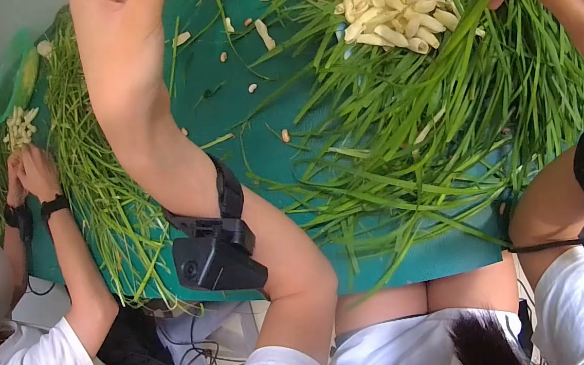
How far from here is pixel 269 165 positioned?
376 mm

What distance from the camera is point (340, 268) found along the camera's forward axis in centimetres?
35.1

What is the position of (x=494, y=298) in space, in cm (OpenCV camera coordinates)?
(30.1, 19.5, 39.6)

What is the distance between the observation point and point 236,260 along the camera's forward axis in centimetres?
18.9

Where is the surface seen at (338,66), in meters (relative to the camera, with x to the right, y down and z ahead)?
(0.048, -0.126, 0.325)

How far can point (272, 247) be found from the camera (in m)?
0.27

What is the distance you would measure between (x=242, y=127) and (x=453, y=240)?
0.28 meters

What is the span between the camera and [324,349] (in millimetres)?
269

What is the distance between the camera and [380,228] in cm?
33.0

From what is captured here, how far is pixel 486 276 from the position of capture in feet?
1.35

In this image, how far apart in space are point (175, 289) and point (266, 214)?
0.25 metres

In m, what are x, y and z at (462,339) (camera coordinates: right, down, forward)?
(0.161, 0.168, 0.259)

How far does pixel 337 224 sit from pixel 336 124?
0.11 m

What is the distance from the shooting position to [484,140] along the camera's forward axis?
0.28 metres

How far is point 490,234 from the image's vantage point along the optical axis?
30.2 cm
